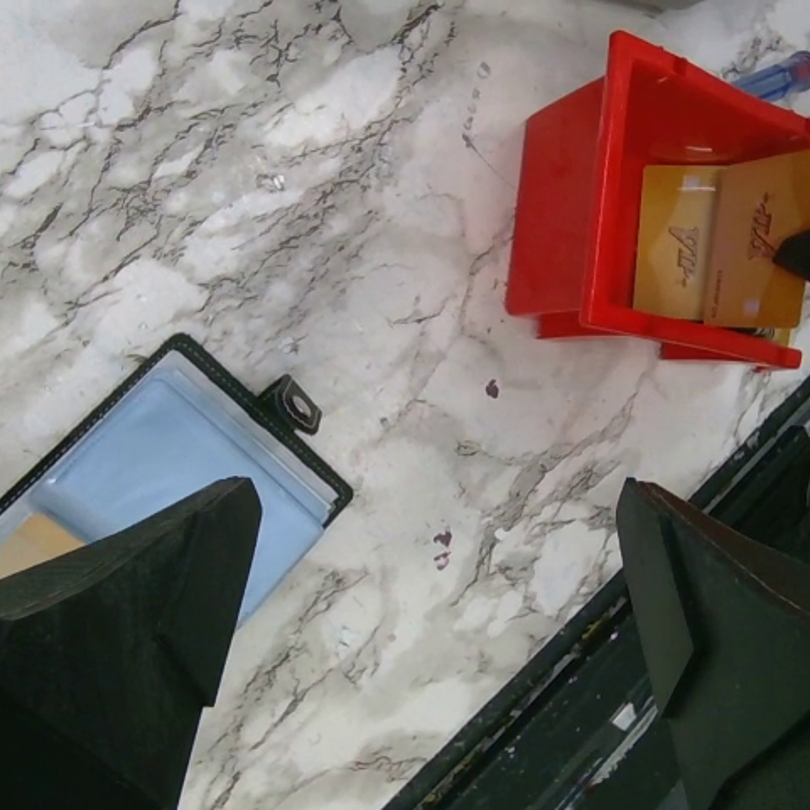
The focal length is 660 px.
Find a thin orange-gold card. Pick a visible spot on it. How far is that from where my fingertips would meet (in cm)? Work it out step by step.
Where the fingertips would meet: at (436, 497), depth ≈ 14.9 cm
Thin orange-gold card: at (766, 201), depth ≈ 33.4 cm
Forward = object depth - fingertip depth = 33.4 - 14.9 = 18.5 cm
Right of the fingertips ≈ 16.0 cm
Down from the fingertips ≈ -12.6 cm
Distance = √(forward² + right² + down²) = √(18.5² + 16.0² + (-12.6)²) = 27.5 cm
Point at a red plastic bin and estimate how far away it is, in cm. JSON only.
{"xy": [657, 110], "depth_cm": 30.8}
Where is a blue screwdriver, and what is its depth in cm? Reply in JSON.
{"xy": [795, 75], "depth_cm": 40.5}
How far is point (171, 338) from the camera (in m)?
0.263
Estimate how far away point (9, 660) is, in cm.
6.9
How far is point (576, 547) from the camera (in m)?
0.375
